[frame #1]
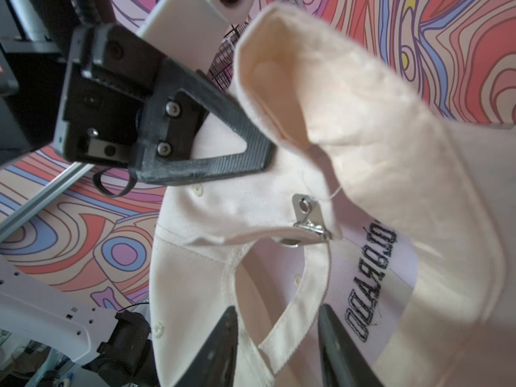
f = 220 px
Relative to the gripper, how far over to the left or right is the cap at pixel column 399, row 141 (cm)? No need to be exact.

Right by 3 cm

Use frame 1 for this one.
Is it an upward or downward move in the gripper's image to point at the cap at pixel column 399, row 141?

Up

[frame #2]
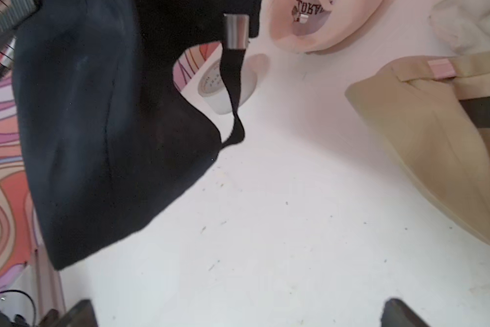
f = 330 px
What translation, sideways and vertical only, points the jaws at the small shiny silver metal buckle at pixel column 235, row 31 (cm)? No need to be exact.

Left by 1 cm, up by 5 cm

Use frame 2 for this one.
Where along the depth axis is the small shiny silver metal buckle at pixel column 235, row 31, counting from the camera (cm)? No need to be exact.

19 cm

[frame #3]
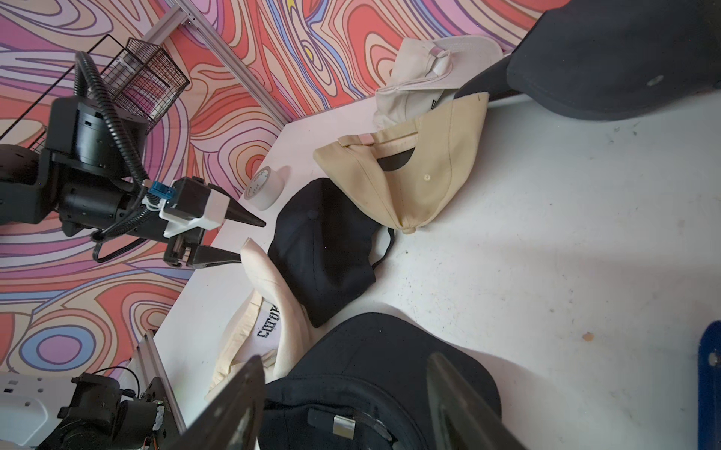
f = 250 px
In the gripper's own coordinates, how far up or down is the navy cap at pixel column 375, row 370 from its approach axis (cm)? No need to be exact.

Down by 13 cm

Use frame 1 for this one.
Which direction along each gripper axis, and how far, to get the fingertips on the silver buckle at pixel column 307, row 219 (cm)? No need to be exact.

Right by 1 cm, up by 3 cm, forward by 2 cm

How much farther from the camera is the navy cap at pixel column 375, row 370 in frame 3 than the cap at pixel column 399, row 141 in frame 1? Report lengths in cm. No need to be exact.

18 cm

